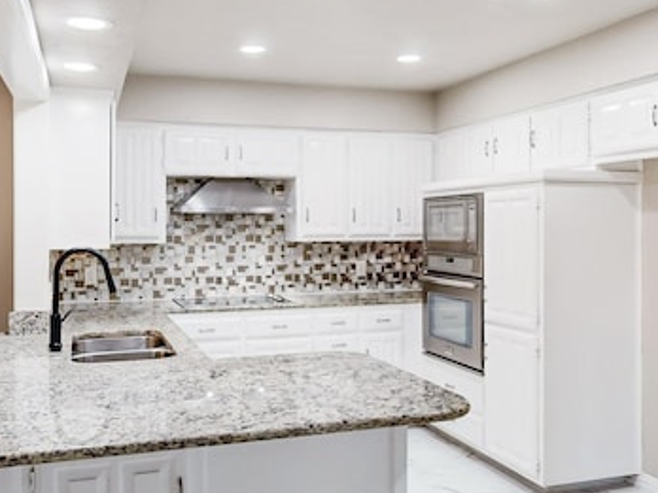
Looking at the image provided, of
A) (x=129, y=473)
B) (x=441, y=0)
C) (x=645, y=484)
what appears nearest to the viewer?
(x=129, y=473)

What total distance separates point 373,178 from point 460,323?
133cm

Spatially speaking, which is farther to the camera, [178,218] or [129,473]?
[178,218]

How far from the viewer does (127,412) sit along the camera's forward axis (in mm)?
1594

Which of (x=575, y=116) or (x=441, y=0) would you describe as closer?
(x=441, y=0)

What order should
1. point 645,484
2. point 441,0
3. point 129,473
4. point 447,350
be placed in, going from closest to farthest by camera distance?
1. point 129,473
2. point 441,0
3. point 645,484
4. point 447,350

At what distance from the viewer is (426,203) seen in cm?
448

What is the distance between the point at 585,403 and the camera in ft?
11.6

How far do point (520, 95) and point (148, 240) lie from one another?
2.56 meters

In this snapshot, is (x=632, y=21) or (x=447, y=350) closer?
(x=632, y=21)

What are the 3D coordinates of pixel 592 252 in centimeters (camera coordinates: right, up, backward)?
(136, -3, -355)

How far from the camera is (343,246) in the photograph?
16.9 feet

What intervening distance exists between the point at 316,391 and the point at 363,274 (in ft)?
11.3

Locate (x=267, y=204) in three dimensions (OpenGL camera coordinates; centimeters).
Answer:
(-44, 29, -458)

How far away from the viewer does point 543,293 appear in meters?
3.46

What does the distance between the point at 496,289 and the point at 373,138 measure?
1655 millimetres

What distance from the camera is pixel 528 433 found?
355 cm

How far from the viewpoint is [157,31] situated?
338cm

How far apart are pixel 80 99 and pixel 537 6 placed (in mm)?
2287

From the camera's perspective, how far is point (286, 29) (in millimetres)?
3396

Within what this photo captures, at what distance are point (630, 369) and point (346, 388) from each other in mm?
2429

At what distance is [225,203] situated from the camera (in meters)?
4.48

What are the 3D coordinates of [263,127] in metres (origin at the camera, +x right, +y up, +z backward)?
(-0.47, 0.85, -4.63)
